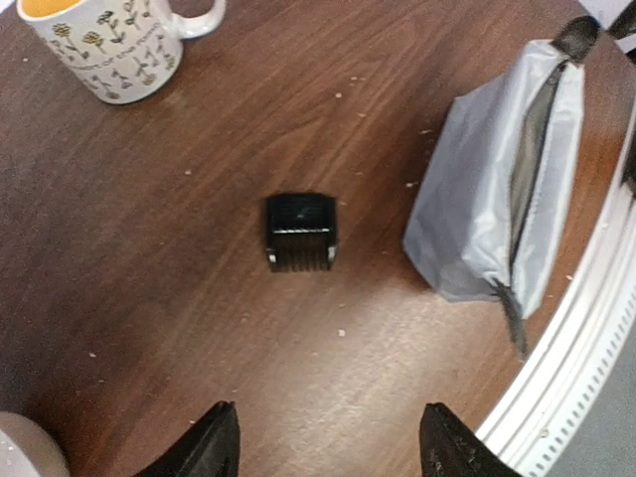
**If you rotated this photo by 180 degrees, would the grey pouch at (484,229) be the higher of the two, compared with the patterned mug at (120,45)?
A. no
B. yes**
B

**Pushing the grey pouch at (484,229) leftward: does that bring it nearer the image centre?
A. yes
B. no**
A

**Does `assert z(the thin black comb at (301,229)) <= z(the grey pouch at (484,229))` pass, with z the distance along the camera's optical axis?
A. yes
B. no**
B

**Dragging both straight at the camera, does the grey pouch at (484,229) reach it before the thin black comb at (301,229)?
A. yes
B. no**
A

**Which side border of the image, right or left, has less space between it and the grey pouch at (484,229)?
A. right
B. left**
A

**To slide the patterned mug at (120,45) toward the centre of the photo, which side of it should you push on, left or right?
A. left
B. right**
A

